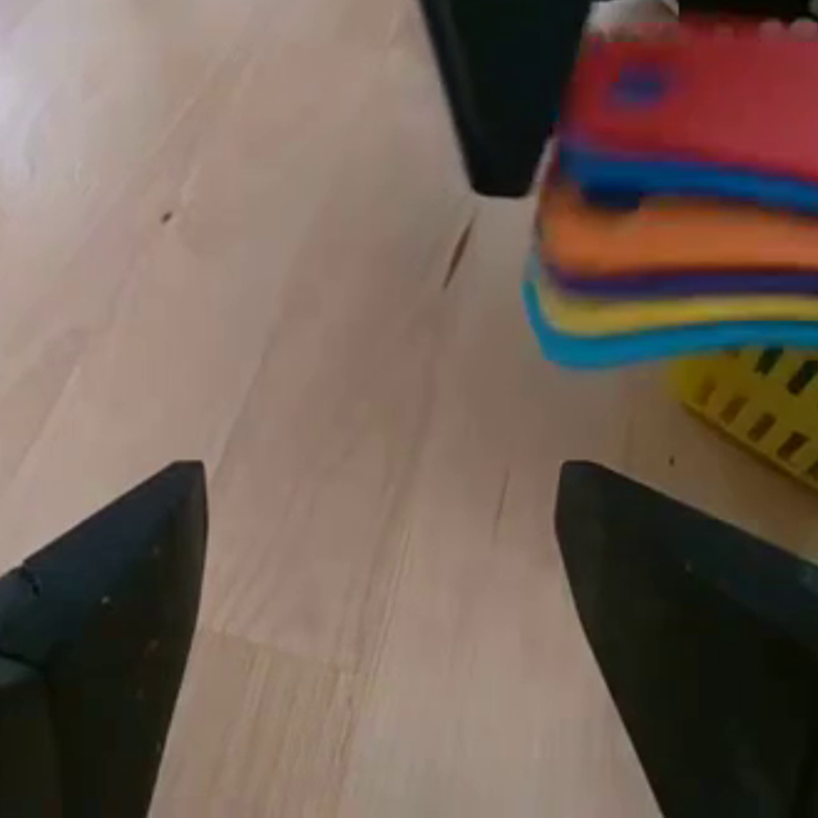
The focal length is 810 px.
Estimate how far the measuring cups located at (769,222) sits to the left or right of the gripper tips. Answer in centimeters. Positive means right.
6.0
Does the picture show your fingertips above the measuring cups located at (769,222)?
no
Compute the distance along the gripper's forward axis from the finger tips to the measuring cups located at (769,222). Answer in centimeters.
3.0
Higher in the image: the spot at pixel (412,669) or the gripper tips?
the gripper tips
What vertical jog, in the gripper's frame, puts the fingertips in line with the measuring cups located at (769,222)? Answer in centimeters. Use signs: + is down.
-3.3
